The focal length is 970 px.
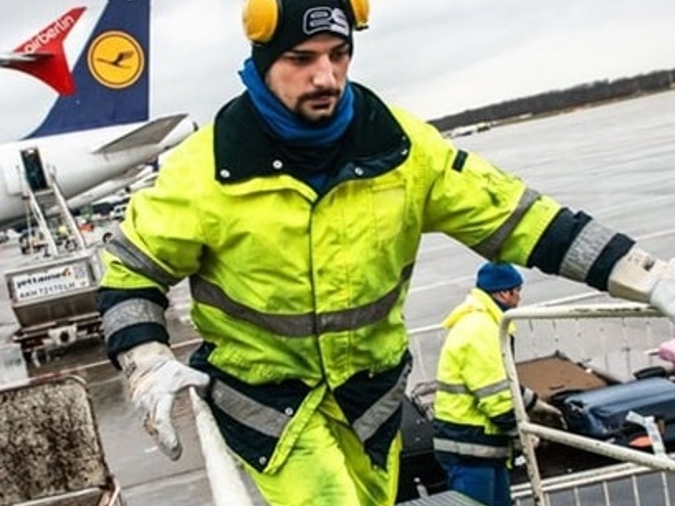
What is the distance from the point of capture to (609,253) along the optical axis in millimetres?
2541

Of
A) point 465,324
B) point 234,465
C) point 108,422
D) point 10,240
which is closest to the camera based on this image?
point 234,465

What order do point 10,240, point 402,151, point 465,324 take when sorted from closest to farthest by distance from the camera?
point 402,151, point 465,324, point 10,240

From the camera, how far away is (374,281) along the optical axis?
2529mm

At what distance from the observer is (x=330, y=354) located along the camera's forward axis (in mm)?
2531

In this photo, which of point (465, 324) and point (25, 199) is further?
point (25, 199)

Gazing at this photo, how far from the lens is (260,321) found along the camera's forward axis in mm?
2518

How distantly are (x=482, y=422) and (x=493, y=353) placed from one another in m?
0.37

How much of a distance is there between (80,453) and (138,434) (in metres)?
3.91

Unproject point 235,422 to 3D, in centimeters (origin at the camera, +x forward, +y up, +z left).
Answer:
(260, -45, 27)

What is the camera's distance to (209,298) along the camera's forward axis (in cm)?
259

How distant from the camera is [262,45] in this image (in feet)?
8.02

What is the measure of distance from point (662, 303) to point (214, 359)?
1186 mm

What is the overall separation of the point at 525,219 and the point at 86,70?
25.2m

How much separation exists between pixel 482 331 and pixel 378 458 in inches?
97.9

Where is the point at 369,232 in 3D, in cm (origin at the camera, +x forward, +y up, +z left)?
(248, 5, -8)

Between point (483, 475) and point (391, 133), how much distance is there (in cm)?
309

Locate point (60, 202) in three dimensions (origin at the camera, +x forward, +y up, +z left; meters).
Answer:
(22.27, 1.17, 6.41)

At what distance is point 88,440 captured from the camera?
5385mm

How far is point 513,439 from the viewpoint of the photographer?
5.16 metres

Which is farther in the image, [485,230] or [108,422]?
[108,422]

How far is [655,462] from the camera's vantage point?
127 inches

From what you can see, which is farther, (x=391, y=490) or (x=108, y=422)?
(x=108, y=422)
